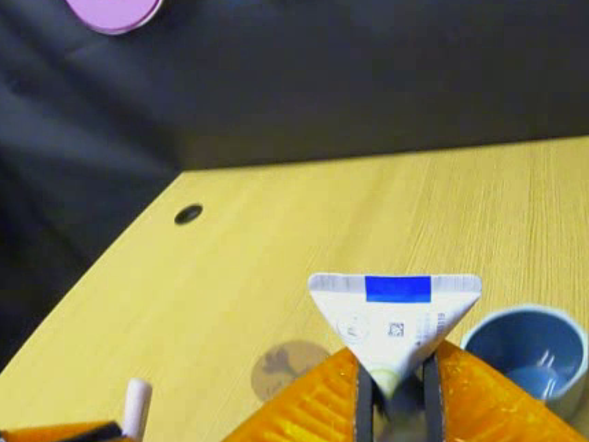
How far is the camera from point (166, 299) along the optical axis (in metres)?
0.556

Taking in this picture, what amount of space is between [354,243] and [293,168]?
0.822ft

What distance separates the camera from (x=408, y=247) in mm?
465

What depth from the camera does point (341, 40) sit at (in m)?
0.512

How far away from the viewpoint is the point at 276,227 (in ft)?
1.956

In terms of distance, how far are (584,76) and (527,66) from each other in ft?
0.247

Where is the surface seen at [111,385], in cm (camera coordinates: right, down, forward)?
(-22.7, 22.5, 46.2)

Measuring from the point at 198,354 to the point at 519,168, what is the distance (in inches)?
17.89

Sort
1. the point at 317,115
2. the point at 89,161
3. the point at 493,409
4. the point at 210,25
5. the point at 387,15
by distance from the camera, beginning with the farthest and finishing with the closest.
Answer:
the point at 89,161 > the point at 317,115 > the point at 210,25 > the point at 387,15 > the point at 493,409

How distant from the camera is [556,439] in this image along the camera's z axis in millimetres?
78

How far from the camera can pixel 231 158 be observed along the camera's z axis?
70.9cm

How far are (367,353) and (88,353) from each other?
20.69 inches

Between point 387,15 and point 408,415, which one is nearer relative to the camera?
point 408,415

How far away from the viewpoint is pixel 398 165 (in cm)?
60.2

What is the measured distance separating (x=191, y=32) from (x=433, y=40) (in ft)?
1.083

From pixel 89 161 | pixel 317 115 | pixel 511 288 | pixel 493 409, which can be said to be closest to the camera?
pixel 493 409

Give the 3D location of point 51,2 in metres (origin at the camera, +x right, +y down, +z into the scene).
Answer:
(-0.394, -0.340, 0.513)

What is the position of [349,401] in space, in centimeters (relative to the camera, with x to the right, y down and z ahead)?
(1.2, 5.6, 11.1)

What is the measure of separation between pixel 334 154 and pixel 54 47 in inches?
19.41

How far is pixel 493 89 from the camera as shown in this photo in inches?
19.15

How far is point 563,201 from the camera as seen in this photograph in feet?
1.354

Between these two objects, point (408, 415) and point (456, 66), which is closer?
point (408, 415)
